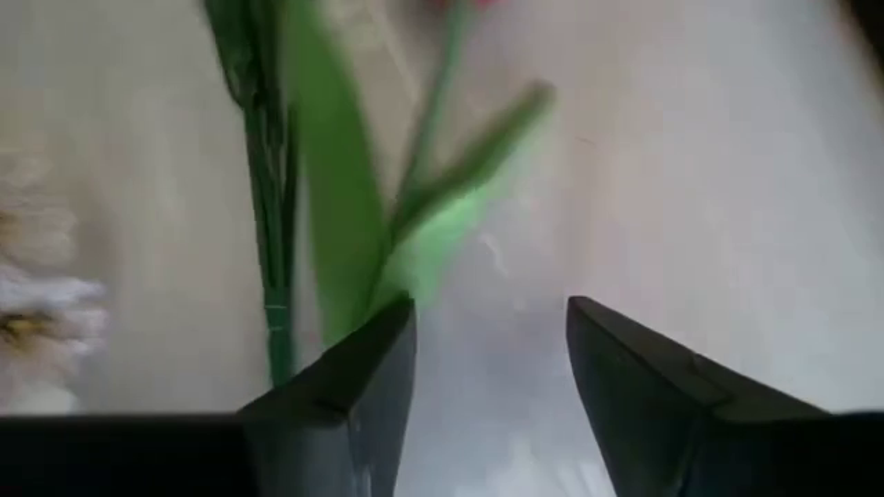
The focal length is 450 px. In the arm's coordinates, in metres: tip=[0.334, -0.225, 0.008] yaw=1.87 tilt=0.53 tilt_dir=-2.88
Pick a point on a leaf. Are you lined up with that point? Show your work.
Leaf: pixel (442, 207)
Where the gripper would land: (478, 321)
Error right in the picture ≈ -0.011 m
Error up in the picture ≈ 0.029 m
Picture right, in the arm's axes = (cos(yaw), sin(yaw)) = (cos(1.87), sin(1.87)) = (-0.295, 0.956)
Picture up, in the arm's axes = (-sin(yaw), cos(yaw)) = (-0.956, -0.295)
Move = error right · picture right + error up · picture up = -0.011 · (-0.295, 0.956) + 0.029 · (-0.956, -0.295) = (-0.024, -0.019) m
Goal = tip + move = (0.334, -0.225) + (-0.024, -0.019) = (0.310, -0.244) m
Distance to move = √((-0.024)² + (-0.019)²) = 0.031 m
Lined up (within 0.02 m)? 0.031 ≥ 0.02, so no
